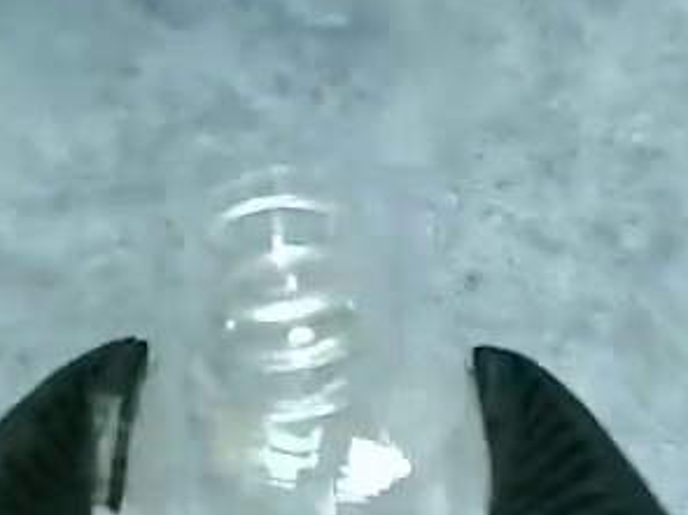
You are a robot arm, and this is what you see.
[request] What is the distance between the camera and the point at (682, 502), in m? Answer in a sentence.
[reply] In this image, the depth of the point at (682, 502) is roughly 0.191 m.
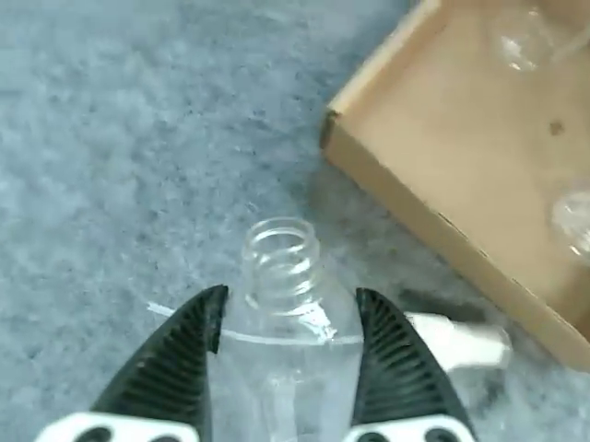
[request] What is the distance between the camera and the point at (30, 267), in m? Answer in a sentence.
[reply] In this image, the depth of the point at (30, 267) is roughly 0.179 m.
